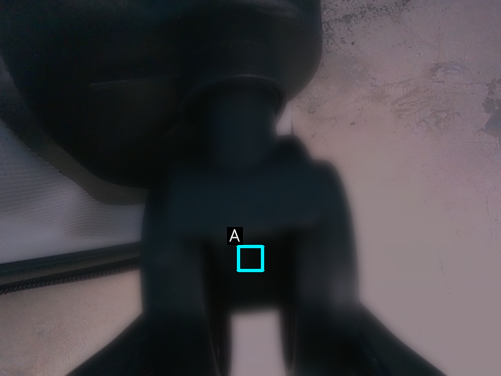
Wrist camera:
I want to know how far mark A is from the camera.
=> The camera is 2.8 inches from mark A.
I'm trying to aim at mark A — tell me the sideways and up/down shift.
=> Jog 0.0 inches left and 1.0 inches up.
